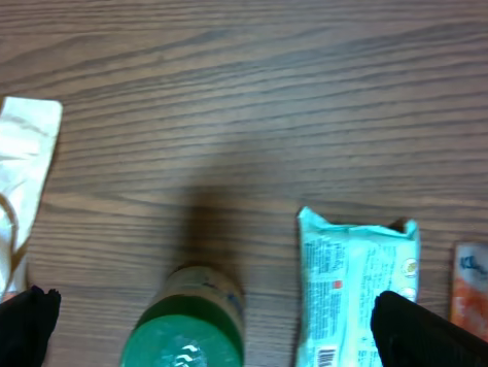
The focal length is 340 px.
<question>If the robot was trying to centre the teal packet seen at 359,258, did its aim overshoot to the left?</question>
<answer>Yes</answer>
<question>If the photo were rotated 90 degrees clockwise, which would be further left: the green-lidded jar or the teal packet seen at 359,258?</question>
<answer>The green-lidded jar</answer>
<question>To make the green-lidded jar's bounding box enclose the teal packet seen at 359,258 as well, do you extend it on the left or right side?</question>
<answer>Right</answer>
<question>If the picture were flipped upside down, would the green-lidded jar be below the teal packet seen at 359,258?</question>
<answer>No</answer>
